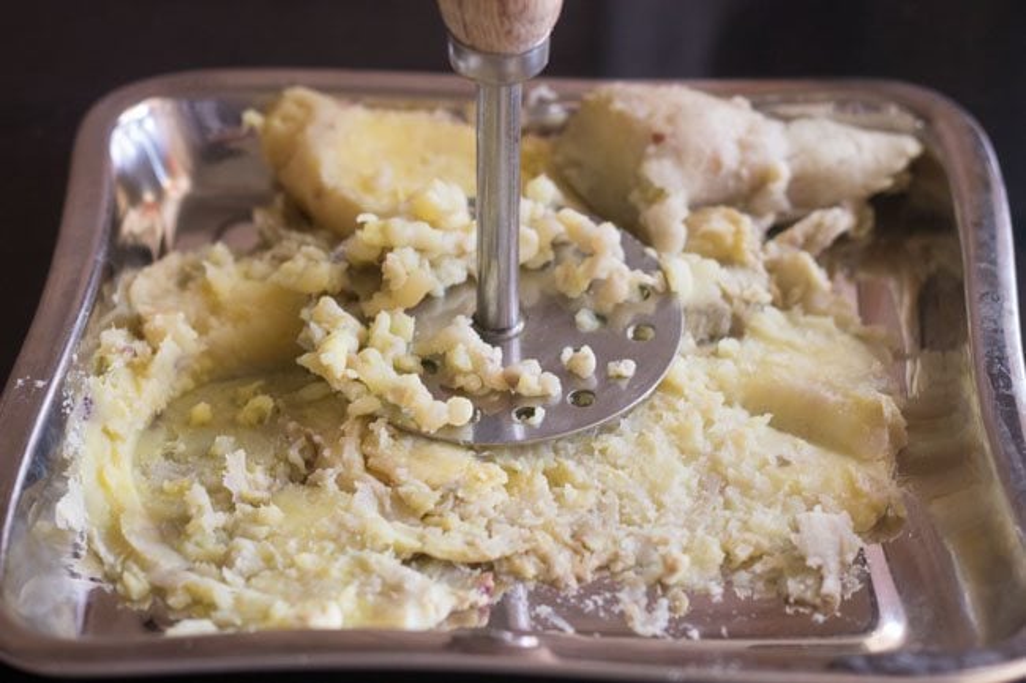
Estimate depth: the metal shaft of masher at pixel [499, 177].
The metal shaft of masher at pixel [499, 177] appears at a camera distance of 0.561m.
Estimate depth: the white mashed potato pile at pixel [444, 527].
The white mashed potato pile at pixel [444, 527] appears at a camera distance of 0.548m.
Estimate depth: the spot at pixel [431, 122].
The spot at pixel [431, 122] appears at a camera distance of 0.674m.
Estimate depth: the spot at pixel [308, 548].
The spot at pixel [308, 548] appears at a camera distance of 0.541m.
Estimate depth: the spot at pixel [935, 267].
The spot at pixel [935, 267] appears at a camera distance of 0.643m.
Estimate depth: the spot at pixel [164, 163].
The spot at pixel [164, 163] appears at a camera distance of 0.677m.
